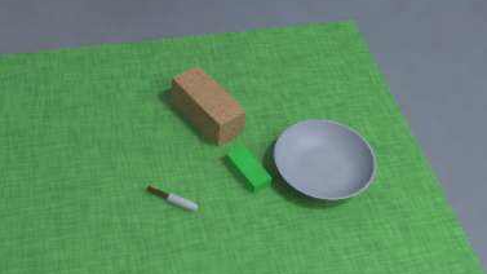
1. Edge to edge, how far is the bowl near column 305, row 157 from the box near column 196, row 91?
2.0 in
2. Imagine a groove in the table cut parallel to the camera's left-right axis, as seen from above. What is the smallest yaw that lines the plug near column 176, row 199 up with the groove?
23°
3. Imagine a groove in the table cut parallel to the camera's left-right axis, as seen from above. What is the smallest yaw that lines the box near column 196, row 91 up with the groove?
50°
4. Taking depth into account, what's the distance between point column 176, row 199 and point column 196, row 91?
6.1 in
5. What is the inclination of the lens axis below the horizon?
49°
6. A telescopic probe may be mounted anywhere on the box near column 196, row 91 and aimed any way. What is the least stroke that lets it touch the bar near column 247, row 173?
0.9 in
